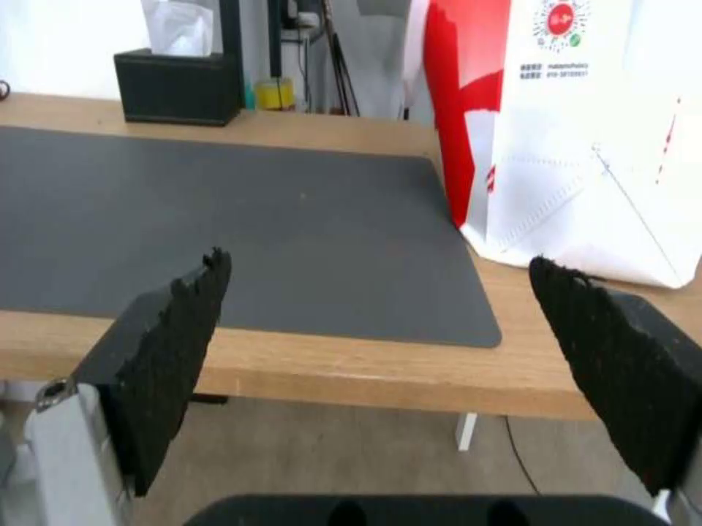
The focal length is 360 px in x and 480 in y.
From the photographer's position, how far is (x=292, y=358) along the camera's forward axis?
27.3 centimetres

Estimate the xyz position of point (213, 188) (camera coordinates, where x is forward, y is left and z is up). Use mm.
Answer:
(486, 191, 78)

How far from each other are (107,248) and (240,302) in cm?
17.6

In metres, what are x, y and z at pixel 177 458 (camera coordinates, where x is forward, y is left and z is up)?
(1.119, 0.557, -0.468)

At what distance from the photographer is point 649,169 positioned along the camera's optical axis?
307mm

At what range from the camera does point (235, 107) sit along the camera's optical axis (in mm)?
768

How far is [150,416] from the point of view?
0.079 meters

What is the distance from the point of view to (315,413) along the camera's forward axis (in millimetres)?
1267

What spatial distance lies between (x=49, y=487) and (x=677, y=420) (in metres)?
0.120

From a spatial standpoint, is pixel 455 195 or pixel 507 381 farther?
pixel 455 195

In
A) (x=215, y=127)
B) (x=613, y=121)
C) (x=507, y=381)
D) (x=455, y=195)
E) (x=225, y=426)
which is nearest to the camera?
(x=507, y=381)

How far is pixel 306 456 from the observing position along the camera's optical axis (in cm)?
115.7

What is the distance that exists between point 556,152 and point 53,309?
1.527ft

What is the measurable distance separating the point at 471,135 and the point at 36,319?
0.422m

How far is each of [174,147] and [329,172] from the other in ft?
0.928

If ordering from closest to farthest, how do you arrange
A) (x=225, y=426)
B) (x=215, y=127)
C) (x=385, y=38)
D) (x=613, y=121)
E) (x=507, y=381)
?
1. (x=507, y=381)
2. (x=613, y=121)
3. (x=215, y=127)
4. (x=225, y=426)
5. (x=385, y=38)

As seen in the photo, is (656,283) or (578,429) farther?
(578,429)

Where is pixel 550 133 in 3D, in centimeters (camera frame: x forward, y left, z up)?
(32.2, -18.3, 9.0)

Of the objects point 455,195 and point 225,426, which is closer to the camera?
point 455,195

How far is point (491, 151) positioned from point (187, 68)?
588 millimetres

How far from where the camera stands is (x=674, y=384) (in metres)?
0.074

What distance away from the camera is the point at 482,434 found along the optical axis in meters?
1.255

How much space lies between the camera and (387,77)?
9.354 ft
